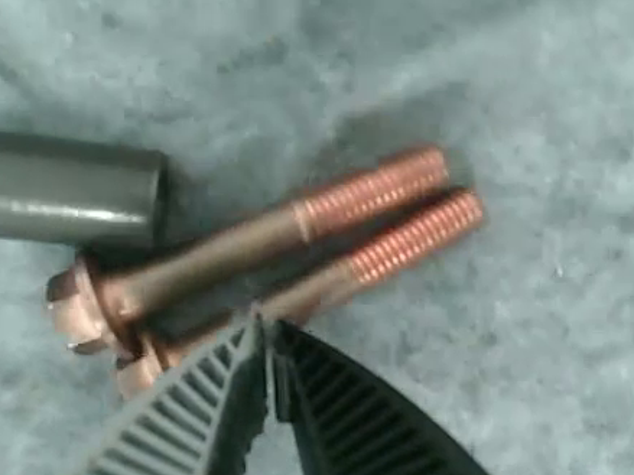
Operator: I'm trying to tell which is farther from the camera, pixel (59, 298) or pixel (387, 442).
Robot: pixel (59, 298)
Operator: Pixel (130, 422) — depth (centimetres)? Just the number.
Robot: 9.9
Operator: How far from the camera would you say pixel (218, 400) is (centimetres)? Just the number.
Robot: 10.4
Operator: Distance of pixel (218, 400) relative to pixel (93, 59) (centimetres)? Just the number.
Robot: 7.3
